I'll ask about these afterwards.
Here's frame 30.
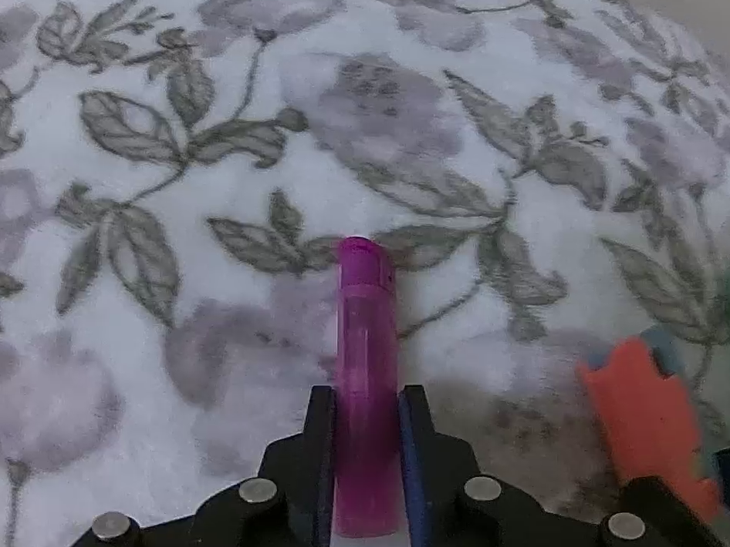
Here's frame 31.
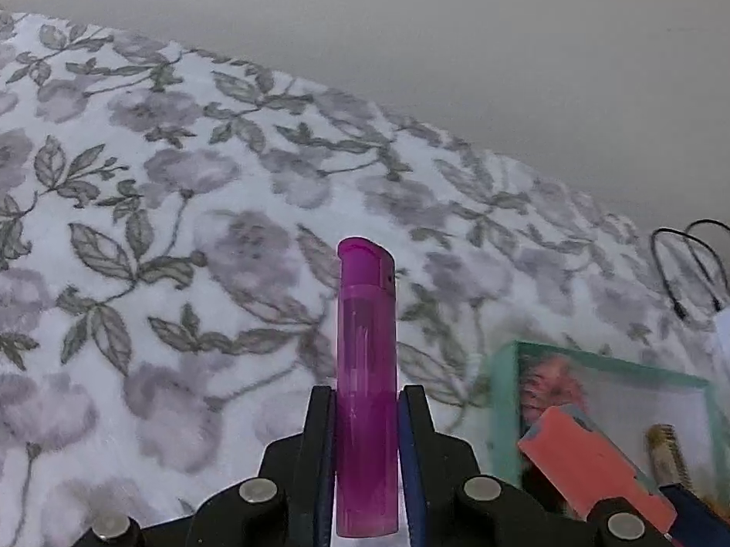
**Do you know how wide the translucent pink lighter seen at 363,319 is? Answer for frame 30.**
0.6 inches

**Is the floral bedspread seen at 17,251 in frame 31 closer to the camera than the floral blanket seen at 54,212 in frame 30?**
no

